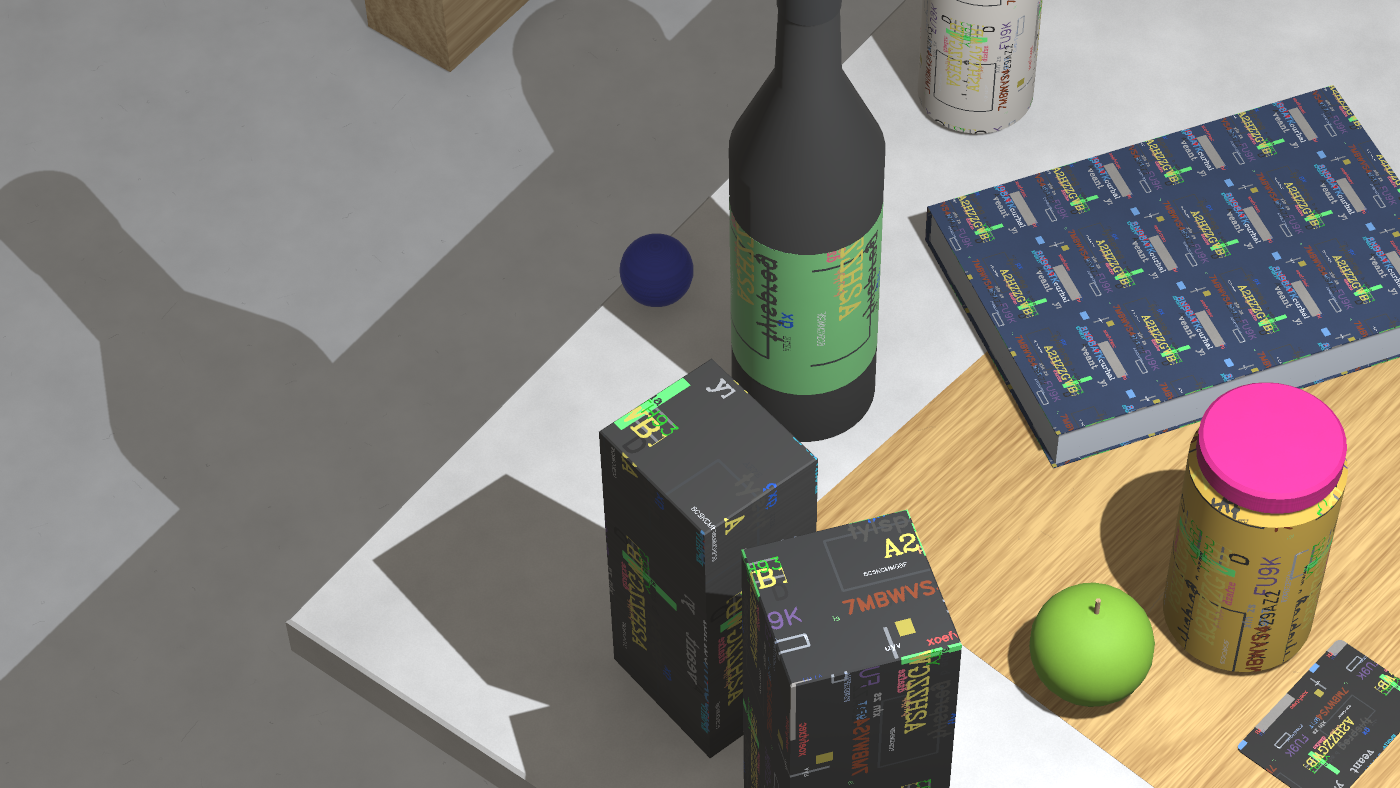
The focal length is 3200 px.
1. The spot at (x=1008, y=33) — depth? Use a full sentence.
The spot at (x=1008, y=33) appears at a camera distance of 5.7 feet.
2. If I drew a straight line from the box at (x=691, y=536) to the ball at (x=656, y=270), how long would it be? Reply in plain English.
Straight-line distance, the box at (x=691, y=536) to the ball at (x=656, y=270): 1.0 feet.
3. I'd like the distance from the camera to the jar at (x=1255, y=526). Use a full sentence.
The z-distance from the camera to the jar at (x=1255, y=526) is 4.8 feet.
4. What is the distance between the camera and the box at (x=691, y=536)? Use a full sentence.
The box at (x=691, y=536) is at a depth of 4.7 feet.
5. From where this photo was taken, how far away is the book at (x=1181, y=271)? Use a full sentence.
The estimated depth of the book at (x=1181, y=271) from the camera is 5.6 feet.
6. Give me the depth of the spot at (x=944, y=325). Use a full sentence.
The spot at (x=944, y=325) lies at roughly 5.6 feet from the camera.
